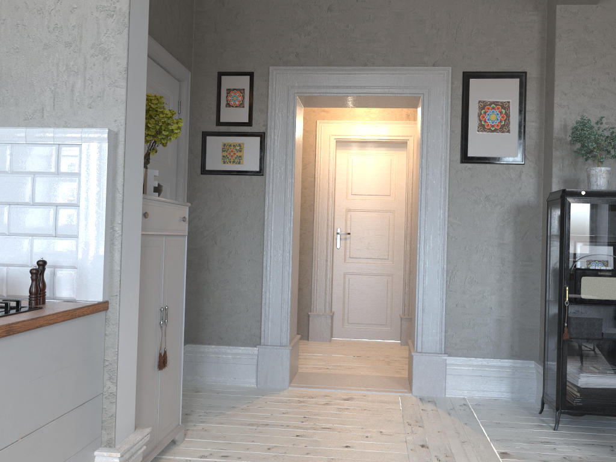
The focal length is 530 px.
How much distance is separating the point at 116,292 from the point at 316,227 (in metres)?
3.80

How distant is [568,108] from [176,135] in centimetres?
261

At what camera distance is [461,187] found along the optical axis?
3.90 meters

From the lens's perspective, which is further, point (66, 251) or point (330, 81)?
point (330, 81)

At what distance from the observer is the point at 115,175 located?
207cm

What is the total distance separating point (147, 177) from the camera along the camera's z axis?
102 inches

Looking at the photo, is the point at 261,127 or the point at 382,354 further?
the point at 382,354

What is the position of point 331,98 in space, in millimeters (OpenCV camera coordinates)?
(1, -1015, 4095)

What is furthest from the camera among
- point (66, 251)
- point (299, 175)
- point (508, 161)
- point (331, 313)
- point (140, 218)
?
point (331, 313)

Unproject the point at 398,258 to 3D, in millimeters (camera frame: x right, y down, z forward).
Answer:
(747, 303, 5898)

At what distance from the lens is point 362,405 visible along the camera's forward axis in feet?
11.8

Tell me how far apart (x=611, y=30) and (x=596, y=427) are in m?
2.62

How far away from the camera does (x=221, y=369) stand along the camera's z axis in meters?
4.02

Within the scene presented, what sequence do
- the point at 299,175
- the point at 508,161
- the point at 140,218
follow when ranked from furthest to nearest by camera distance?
the point at 299,175, the point at 508,161, the point at 140,218

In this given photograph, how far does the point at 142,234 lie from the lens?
2349mm

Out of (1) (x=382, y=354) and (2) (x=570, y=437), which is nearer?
(2) (x=570, y=437)

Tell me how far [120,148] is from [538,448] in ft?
8.60

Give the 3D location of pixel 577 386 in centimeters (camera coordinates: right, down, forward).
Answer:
(149, 94, 321)

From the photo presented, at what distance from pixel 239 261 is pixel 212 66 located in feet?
4.94

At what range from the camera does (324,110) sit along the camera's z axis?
5.82 meters

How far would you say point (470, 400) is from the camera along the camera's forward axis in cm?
378

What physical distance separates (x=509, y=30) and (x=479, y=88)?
47cm

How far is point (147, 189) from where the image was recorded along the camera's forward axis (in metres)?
2.59
